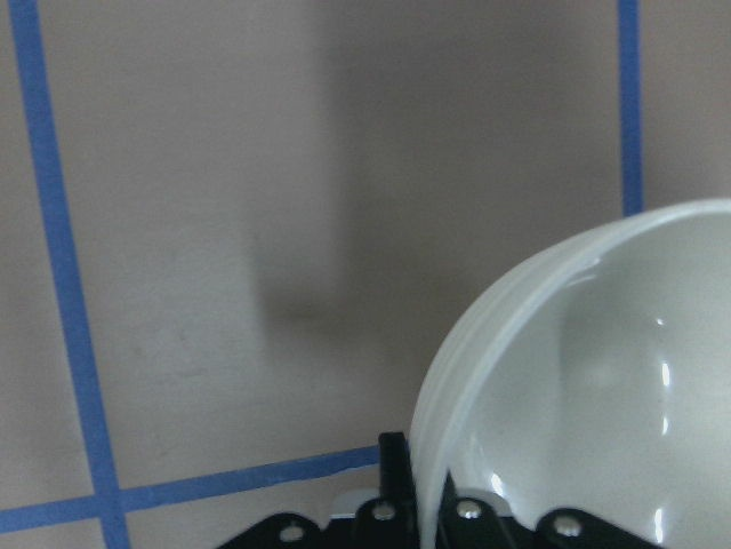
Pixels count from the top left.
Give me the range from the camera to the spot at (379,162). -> Its depth is about 8.6 inches.
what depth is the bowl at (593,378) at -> Its depth is about 8.3 inches.
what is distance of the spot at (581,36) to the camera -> 8.8 inches or so.
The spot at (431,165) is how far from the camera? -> It's about 8.8 inches away.
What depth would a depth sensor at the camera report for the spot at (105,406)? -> Its depth is about 8.5 inches.
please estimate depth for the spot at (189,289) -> I'd say 8.5 inches.
